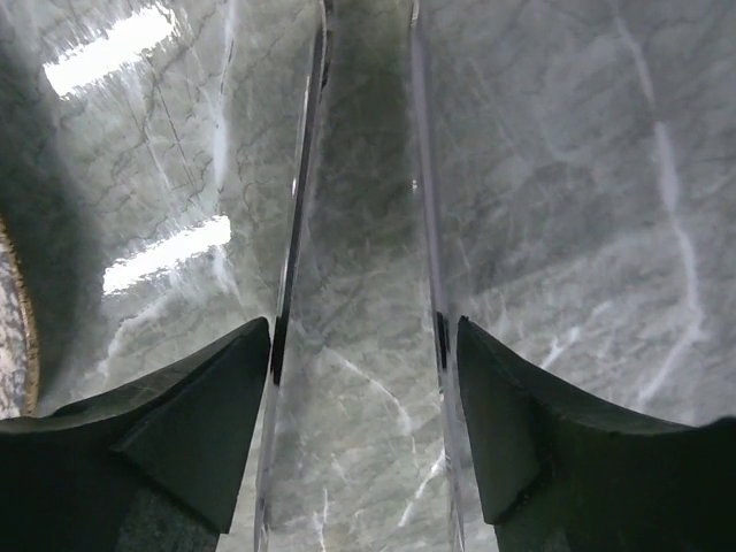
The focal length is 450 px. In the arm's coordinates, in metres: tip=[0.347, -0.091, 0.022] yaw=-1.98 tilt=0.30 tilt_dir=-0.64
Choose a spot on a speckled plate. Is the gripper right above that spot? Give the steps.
Speckled plate: at (18, 347)
Going straight down, the gripper lands at: (359, 306)
Offset right in the image ~ -0.101 m
Offset up in the image ~ 0.007 m (measured in the arm's xy plane; from this camera angle, the point appears below the landing spot)
Image right, in the arm's axes = (cos(yaw), sin(yaw)) = (cos(-1.98), sin(-1.98)) = (-0.398, -0.917)
Image up, in the arm's axes = (-sin(yaw), cos(yaw)) = (0.917, -0.398)
Move = offset right * image right + offset up * image up = -0.101 * (-0.398, -0.917) + 0.007 * (0.917, -0.398) = (0.047, 0.090) m
New position = tip + move = (0.347, -0.091) + (0.047, 0.090) = (0.394, -0.001) m
Distance to move = sqrt(0.047**2 + 0.090**2) = 0.102 m
Lined up (within 0.02 m)? 0.102 >= 0.02, so no
